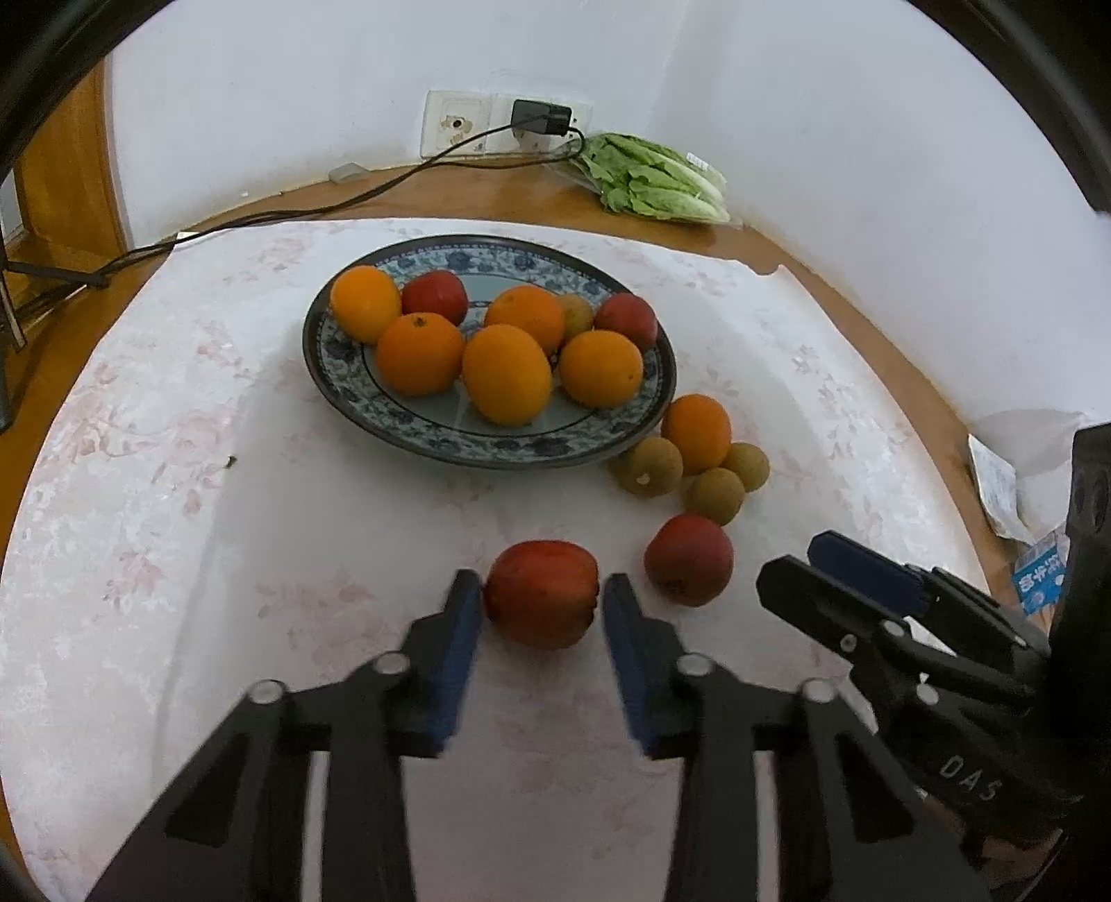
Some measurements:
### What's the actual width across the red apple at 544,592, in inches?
Approx. 1.2 inches

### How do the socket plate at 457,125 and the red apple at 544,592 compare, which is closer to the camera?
The red apple

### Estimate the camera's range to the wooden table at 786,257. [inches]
Approx. 18.9 inches

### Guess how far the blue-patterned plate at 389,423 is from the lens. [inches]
Approx. 5.9 inches

